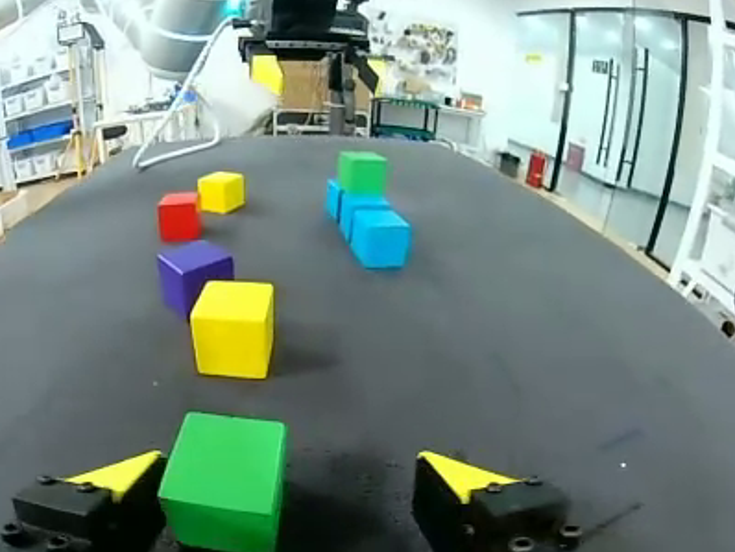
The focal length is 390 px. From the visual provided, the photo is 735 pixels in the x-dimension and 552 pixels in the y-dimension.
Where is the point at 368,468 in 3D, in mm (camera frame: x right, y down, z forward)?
(2, 65, 123)

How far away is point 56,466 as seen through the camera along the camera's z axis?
94 millimetres

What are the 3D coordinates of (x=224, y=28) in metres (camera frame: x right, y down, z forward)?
(-0.164, -0.323, 0.402)

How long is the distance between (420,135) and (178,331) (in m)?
4.376

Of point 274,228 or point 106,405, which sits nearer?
point 106,405

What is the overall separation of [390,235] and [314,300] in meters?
0.069

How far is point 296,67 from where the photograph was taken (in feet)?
11.475

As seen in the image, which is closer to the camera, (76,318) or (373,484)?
(373,484)

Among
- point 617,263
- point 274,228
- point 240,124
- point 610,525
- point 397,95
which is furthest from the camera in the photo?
point 397,95

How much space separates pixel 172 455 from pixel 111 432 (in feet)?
0.189

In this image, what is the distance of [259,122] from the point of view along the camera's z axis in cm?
393.9

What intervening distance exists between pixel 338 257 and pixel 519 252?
0.530ft

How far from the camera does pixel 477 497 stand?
0.224 ft

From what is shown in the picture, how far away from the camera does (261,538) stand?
79 millimetres

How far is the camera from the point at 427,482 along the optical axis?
9.1 centimetres

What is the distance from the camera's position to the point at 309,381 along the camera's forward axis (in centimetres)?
15.8

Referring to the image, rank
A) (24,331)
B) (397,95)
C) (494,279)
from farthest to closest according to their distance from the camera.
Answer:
(397,95) > (494,279) > (24,331)

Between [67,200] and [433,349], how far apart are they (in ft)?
1.440

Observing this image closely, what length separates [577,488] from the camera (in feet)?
0.391

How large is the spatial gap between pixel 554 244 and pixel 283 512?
1.141 feet

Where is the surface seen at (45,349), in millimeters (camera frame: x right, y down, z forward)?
(-161, 33, 145)

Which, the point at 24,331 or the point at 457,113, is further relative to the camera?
the point at 457,113

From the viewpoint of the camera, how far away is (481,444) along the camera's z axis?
13.7 centimetres
